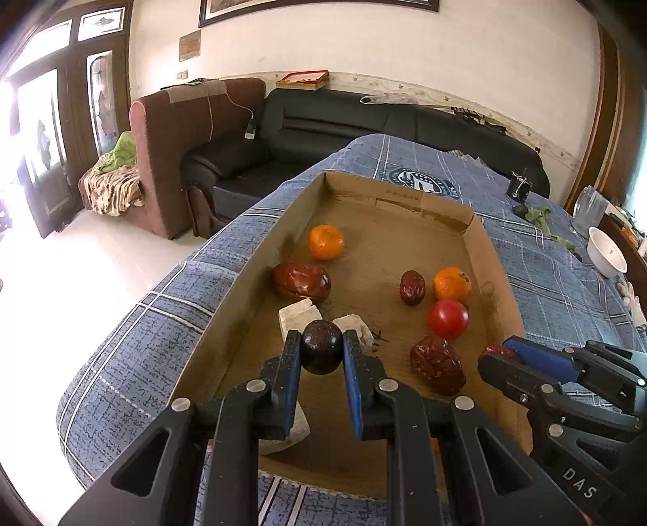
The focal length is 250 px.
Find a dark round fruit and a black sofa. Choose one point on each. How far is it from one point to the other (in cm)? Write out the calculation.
Dark round fruit: at (322, 354), depth: about 10.6 cm
Black sofa: at (364, 121), depth: about 117.3 cm
Difference in the image plane: about 89.1 cm
Depth difference = 117.3 - 10.6 = 106.7 cm
Distance = sqrt(difference in the image plane^2 + depth difference^2) = sqrt(89.1^2 + 106.7^2) = 139.0 cm
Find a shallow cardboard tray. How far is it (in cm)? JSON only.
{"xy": [481, 251], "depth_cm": 23.0}
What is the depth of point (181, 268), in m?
0.194
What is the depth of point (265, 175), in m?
1.196
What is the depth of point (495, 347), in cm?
11.5
